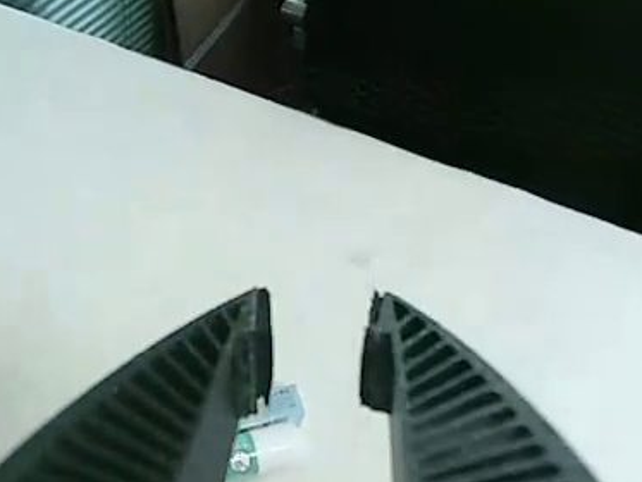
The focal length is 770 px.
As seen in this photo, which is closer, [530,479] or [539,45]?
[530,479]

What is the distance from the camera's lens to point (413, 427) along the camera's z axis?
0.103 metres

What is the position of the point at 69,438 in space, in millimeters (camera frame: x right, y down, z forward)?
(-30, 23, 93)

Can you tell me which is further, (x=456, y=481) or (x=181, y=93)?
(x=181, y=93)

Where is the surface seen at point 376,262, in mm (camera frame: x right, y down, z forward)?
(32, 12, 446)

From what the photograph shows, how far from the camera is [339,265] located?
17.37 inches

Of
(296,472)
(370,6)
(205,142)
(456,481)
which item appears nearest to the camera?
(456,481)

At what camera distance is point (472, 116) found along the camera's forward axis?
2.288 ft

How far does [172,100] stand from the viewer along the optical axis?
509 millimetres

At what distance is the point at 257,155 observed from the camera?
48.6cm

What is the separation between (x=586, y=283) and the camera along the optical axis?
45.4 cm

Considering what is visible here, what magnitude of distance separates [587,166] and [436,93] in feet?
0.500

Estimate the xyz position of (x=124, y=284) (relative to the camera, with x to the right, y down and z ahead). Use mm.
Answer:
(-105, 23, 418)

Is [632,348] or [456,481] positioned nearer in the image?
[456,481]

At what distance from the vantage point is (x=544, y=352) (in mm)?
423

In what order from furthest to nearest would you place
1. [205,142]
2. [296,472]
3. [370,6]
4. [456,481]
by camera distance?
[370,6]
[205,142]
[296,472]
[456,481]

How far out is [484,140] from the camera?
0.717 metres

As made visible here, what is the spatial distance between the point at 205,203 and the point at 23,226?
10.2 cm

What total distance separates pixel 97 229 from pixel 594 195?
487 millimetres

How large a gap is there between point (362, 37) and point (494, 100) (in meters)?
0.129

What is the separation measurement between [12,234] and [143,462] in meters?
0.373

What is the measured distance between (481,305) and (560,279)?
0.176 feet

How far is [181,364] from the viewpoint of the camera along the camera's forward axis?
0.112 m
